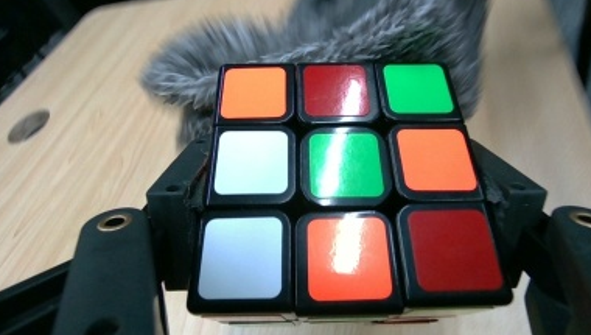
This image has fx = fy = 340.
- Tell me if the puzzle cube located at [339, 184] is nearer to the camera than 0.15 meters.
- Yes.
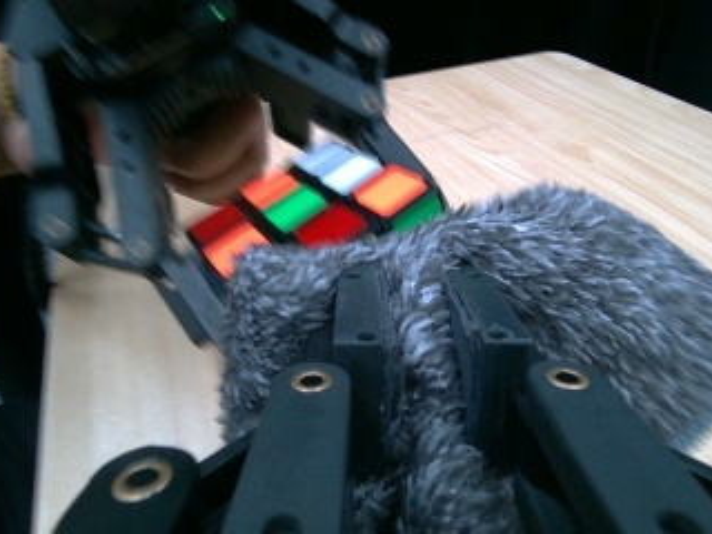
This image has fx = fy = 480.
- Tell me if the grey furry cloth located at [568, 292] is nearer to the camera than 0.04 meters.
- No.
